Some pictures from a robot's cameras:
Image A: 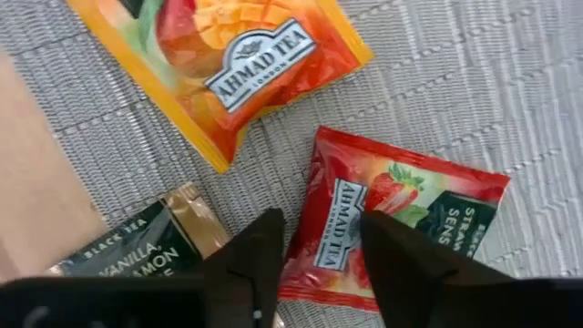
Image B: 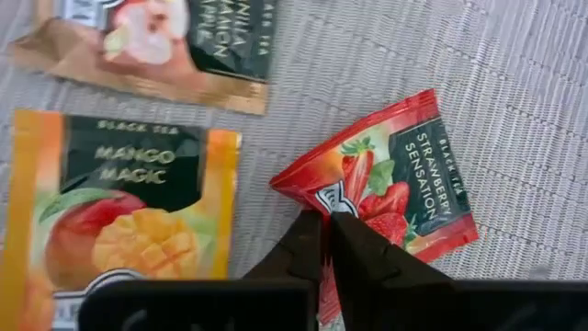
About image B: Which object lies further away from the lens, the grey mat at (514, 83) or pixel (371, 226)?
the grey mat at (514, 83)
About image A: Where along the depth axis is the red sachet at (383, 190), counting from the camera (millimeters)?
approximately 101 mm
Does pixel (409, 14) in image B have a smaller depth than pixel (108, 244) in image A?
no
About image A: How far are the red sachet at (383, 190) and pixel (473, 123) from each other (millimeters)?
approximately 42 mm
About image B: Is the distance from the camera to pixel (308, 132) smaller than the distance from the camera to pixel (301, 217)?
no
